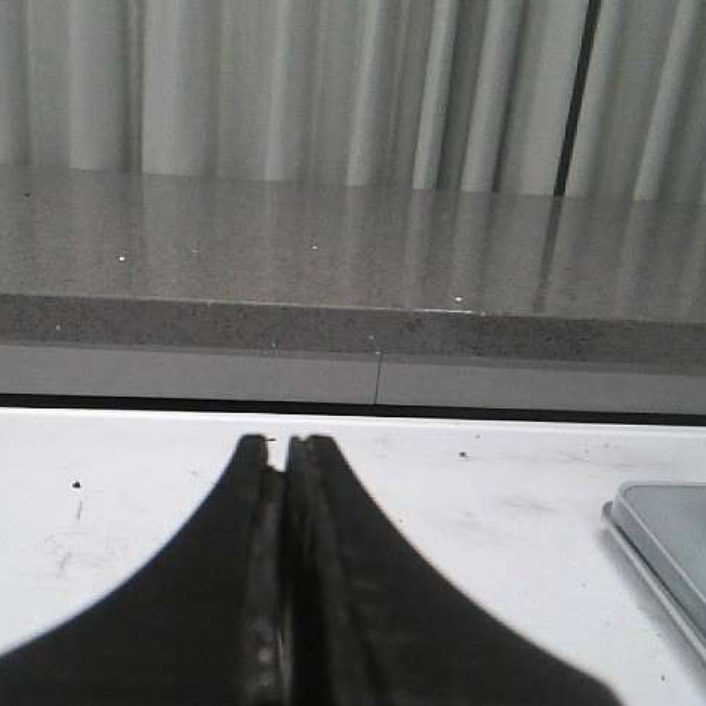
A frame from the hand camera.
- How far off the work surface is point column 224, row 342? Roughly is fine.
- Its height is 6 cm.
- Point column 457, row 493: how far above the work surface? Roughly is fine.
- It's 0 cm up.
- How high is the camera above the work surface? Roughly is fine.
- The camera is at 27 cm.
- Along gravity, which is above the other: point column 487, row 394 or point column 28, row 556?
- It's point column 487, row 394.
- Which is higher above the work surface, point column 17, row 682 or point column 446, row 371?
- It's point column 17, row 682.
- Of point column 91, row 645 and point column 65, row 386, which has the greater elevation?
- It's point column 91, row 645.
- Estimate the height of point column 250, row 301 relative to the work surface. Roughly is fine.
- It's 9 cm up.
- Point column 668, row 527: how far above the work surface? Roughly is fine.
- Its height is 4 cm.
